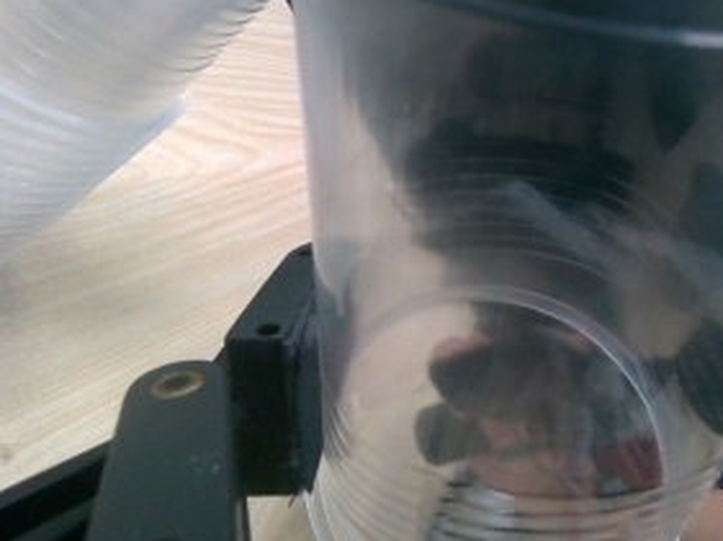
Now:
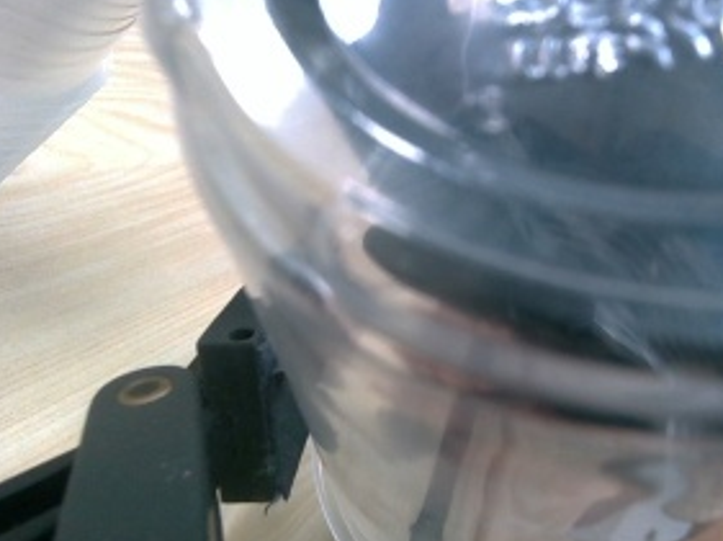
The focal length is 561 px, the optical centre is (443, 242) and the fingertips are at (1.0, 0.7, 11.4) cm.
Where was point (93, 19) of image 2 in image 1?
[182, 58]
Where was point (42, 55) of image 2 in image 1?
[136, 89]
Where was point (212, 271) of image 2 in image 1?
[252, 277]
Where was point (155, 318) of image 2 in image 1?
[202, 320]
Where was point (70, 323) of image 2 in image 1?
[129, 323]
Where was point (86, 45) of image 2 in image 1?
[172, 80]
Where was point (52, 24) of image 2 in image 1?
[149, 62]
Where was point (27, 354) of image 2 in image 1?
[92, 351]
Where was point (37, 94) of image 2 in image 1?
[125, 122]
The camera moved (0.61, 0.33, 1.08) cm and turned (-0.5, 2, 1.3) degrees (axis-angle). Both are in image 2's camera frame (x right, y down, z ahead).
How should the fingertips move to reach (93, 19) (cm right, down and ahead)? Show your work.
In image 1: (182, 58)
Lens distortion: small
Corrected for the turn = (182, 58) rotated by (0.5, -2, -1.3) degrees = (153, 56)
Shift in x = 153 - 93 = 60 px
Pixels from centre = 153 - 443 = -290 px
Depth = (focal length * move right - pixels from centre * move ahead) / shift = (561 * 0.61 - (-290) * 1.08) / 60 = (342.21 - (-313.2)) / 60 = 655.41 / 60 = 10.9 cm
Right of the camera = (x - centre x) * depth / focal length = (93 - 443) * 10.9 / 561 = -6.8 cm
Down from the camera = (y - centre y) * depth / focal length = (19 - 242) * 10.9 / 561 = -4.3 cm
From the fingertips = (right, down, depth) - fingertips = (-6.8, -4.3, 10.9) - (1.0, 0.7, 11.4) = (-7.8, -5.0, -0.5) cm
Between the fingers? no
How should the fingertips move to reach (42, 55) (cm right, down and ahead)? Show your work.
In image 1: (136, 89)
Lens distortion: small
Corrected for the turn = (136, 89) rotated by (0.5, -2, -1.3) degrees = (106, 88)
Shift in x = 106 - 42 = 64 px
Pixels from centre = 106 - 443 = -337 px
Depth = (focal length * move right - pixels from centre * move ahead) / shift = (561 * 0.61 - (-337) * 1.08) / 64 = (342.21 - (-363.96)) / 64 = 706.17 / 64 = 11.0 cm
Right of the camera = (x - centre x) * depth / focal length = (42 - 443) * 11.0 / 561 = -7.9 cm
Down from the camera = (y - centre y) * depth / focal length = (55 - 242) * 11.0 / 561 = -3.7 cm
From the fingertips = (right, down, depth) - fingertips = (-7.9, -3.7, 11.0) - (1.0, 0.7, 11.4) = (-8.9, -4.4, -0.4) cm
Between the fingers? no
